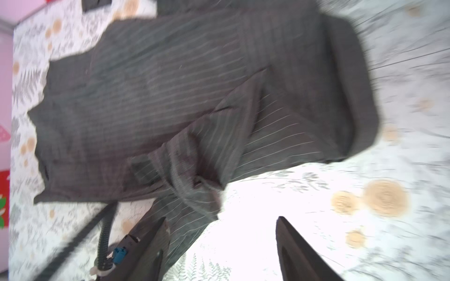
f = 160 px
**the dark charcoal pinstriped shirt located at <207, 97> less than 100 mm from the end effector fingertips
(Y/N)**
N

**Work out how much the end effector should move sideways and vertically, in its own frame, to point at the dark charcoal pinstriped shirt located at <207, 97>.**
22 mm to the left and 25 mm up

